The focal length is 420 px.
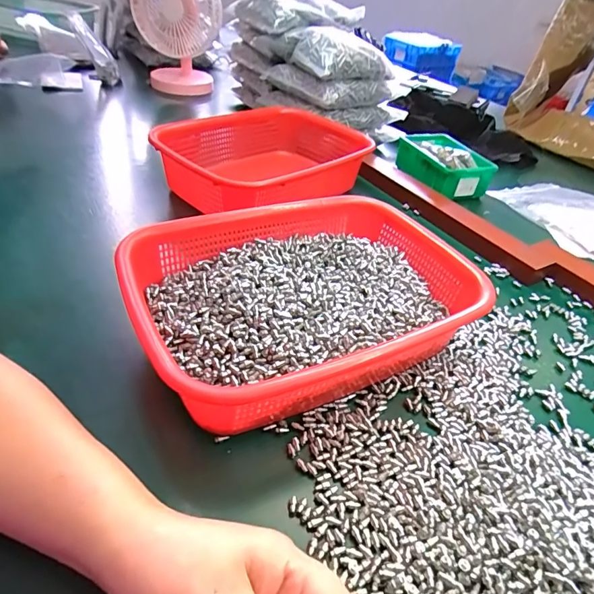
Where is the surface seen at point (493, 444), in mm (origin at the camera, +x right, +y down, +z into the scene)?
(148, 110, 314)

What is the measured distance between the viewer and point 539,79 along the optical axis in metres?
0.822

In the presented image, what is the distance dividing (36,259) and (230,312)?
230 millimetres

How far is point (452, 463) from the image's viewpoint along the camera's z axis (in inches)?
11.75

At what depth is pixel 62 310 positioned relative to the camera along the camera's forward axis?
1.224 feet

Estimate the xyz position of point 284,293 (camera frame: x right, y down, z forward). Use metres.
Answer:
(-0.011, -0.003, 0.359)

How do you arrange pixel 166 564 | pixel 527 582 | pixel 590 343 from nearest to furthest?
pixel 166 564
pixel 527 582
pixel 590 343

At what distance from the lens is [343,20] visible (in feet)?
2.584

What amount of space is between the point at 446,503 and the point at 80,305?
33.5 centimetres

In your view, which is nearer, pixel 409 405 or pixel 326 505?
pixel 326 505

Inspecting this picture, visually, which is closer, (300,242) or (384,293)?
(384,293)

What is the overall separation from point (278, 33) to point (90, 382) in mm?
667

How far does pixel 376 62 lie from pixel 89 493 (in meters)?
0.763

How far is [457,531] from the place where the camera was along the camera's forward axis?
0.843ft

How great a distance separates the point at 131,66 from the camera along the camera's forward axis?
1.066 meters

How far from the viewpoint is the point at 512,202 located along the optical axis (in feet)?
2.170

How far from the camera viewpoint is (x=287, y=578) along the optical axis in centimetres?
18.4

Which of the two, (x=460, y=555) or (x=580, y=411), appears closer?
(x=460, y=555)

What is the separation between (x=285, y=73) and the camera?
29.26 inches

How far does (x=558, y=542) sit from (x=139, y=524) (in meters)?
0.239

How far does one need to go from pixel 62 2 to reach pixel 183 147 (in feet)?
2.695

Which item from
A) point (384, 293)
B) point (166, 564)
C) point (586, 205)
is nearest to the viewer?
point (166, 564)

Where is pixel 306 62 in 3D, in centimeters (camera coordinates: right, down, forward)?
(1.7, -40.0, 71.4)
